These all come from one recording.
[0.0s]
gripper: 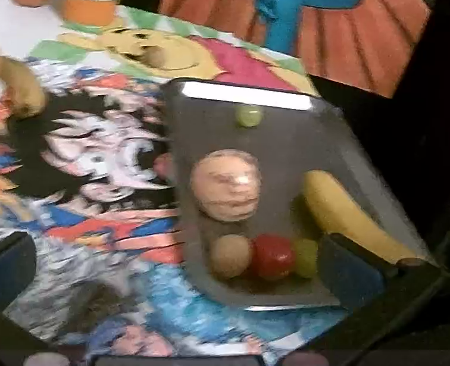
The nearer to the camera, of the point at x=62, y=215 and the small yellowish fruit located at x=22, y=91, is the point at x=62, y=215.
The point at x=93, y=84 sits 0.445 meters from the camera.
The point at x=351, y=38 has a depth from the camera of 0.941 meters.
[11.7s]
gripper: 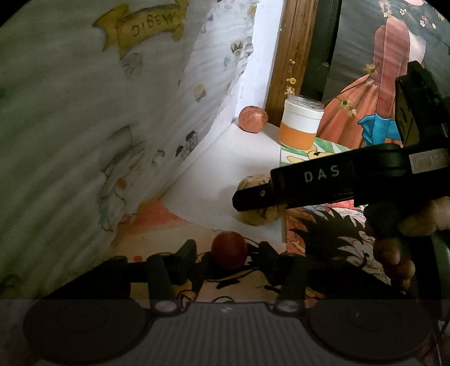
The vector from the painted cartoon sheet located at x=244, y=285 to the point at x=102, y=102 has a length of 0.150 meters.
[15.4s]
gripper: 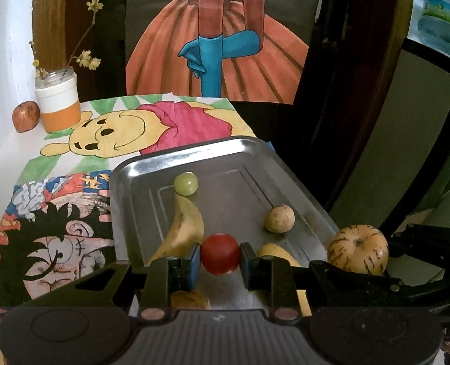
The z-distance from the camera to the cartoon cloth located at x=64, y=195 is 0.223 meters.
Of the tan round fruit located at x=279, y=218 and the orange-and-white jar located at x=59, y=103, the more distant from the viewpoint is the orange-and-white jar.
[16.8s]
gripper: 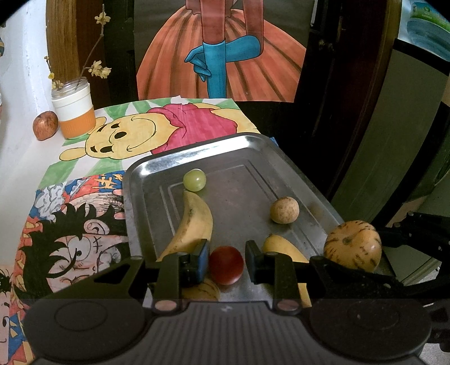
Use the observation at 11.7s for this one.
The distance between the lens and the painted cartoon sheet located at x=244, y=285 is 0.150 meters.
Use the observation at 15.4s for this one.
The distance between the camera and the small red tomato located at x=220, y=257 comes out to 0.140 meters.
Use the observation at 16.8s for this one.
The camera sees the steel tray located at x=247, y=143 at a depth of 0.291 meters.
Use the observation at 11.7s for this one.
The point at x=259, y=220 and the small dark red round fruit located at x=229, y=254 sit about 0.063 meters from each other.
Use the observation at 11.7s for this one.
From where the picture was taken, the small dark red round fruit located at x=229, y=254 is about 0.148 meters away.
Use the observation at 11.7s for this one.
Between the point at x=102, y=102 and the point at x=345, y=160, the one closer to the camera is the point at x=102, y=102.
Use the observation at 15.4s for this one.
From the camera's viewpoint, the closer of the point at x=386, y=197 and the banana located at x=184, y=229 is the banana located at x=184, y=229.
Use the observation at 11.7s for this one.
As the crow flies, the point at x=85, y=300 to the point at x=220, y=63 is 0.229 meters.
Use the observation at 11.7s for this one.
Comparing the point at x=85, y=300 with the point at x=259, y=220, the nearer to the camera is the point at x=85, y=300.
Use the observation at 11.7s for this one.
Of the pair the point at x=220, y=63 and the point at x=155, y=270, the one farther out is the point at x=220, y=63.
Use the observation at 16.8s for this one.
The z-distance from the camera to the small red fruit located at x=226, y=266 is 0.151 meters.
